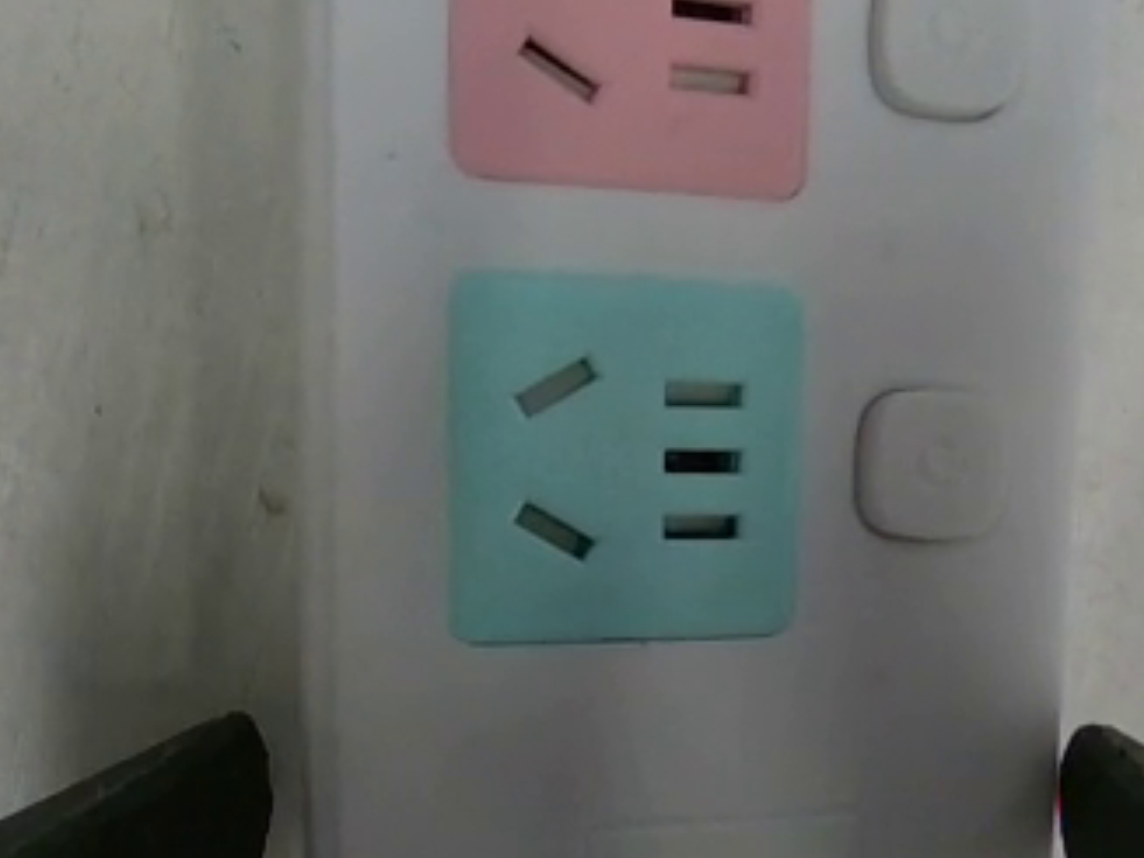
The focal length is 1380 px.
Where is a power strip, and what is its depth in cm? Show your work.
Position in the image: (701, 54)
Edge pixels: (309, 405), (1068, 409)
Size in the image = √((1068 − 309)² + (409 − 405)²) = 759 px
True size ≈ 7.4 cm
Distance from the camera = focal length × true size / size in the image = 1380 × 7.4 / 759 = 13.5 cm
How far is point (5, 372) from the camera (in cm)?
13.7
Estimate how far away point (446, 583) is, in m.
0.124
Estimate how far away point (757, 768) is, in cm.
13.5
